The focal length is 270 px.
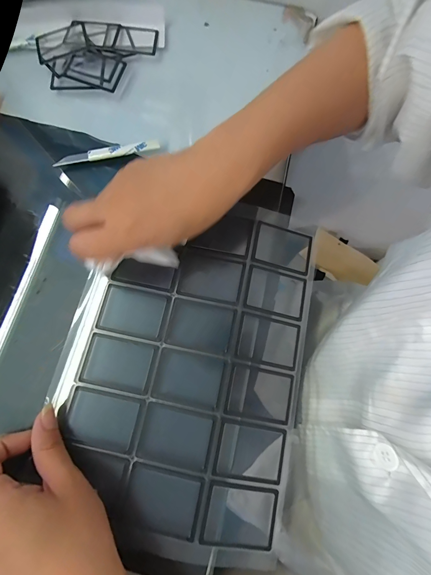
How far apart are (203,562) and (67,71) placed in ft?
1.606

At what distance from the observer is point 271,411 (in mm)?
396

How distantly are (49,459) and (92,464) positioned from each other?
0.033m

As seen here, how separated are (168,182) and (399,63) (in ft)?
0.599

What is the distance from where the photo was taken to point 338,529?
0.789 ft

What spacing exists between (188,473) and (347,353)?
0.547ft

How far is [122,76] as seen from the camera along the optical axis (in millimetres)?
321

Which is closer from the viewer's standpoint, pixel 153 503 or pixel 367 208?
pixel 153 503

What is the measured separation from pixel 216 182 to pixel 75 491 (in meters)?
0.249

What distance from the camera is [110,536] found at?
0.622 feet

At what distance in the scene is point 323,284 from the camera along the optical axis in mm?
489

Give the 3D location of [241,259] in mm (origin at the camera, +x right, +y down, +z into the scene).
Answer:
(25, -27, 265)

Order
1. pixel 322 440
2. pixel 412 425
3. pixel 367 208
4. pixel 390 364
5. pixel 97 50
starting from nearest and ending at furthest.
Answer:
1. pixel 412 425
2. pixel 390 364
3. pixel 322 440
4. pixel 97 50
5. pixel 367 208

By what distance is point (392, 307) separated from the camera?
19.6 centimetres

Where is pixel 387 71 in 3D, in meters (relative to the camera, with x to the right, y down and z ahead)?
(0.127, -0.160, 0.203)

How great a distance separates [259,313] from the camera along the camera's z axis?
0.258 metres

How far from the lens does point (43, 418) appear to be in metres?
0.215

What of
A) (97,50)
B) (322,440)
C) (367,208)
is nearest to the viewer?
(322,440)

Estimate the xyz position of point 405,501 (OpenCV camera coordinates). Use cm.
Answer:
(12.1, 13.6, 17.5)

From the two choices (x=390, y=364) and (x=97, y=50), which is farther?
(x=97, y=50)

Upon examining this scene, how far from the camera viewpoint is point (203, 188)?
21.5 centimetres

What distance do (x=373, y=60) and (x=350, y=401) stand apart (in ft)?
0.940

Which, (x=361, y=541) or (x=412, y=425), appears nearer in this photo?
(x=412, y=425)
